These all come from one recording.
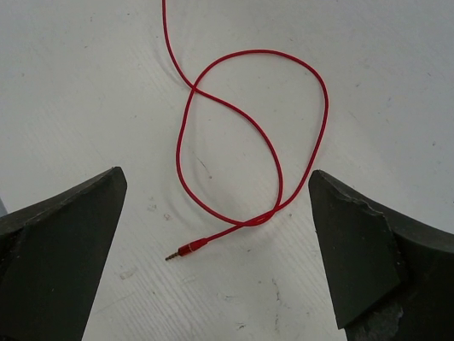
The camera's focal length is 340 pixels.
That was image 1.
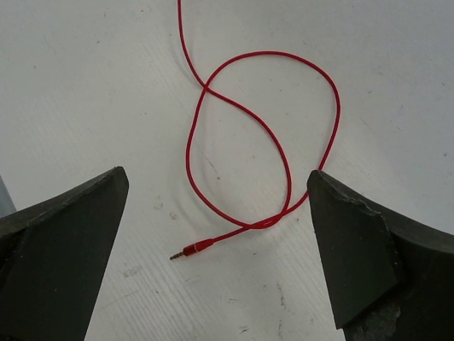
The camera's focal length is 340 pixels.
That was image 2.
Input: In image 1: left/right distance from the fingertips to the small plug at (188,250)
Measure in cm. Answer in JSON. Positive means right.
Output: {"right_cm": -2.7}
